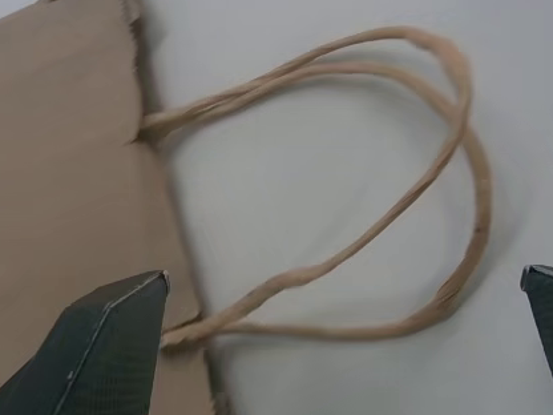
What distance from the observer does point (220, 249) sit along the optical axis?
0.145 meters

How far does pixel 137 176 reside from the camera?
0.522 ft

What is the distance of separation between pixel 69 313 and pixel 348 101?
0.328 feet

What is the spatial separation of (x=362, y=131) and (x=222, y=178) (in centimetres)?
4.3

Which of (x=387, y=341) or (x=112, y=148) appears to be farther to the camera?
(x=112, y=148)

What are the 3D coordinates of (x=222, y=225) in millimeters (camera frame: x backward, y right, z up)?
(-149, -15, -5)

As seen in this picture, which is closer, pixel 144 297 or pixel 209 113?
pixel 144 297

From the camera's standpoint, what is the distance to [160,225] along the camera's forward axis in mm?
150

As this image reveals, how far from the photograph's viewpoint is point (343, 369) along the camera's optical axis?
11.5 centimetres

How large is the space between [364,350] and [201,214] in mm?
64

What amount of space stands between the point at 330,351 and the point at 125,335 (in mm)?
56

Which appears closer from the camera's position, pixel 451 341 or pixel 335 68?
pixel 451 341

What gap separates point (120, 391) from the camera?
73 millimetres

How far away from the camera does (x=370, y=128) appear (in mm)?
142

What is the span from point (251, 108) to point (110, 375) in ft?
0.356

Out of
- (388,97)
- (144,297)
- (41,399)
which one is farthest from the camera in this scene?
(388,97)

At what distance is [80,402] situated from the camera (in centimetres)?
6.1

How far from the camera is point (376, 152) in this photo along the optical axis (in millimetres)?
138

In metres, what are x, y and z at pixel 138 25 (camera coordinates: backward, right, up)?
(-0.213, -0.054, 0.071)

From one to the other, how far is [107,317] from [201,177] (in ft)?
0.306

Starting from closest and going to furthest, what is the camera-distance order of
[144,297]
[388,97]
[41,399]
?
[41,399], [144,297], [388,97]

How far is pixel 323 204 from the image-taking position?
137mm

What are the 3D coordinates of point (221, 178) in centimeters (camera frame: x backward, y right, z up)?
(-15.8, -1.6, 0.8)
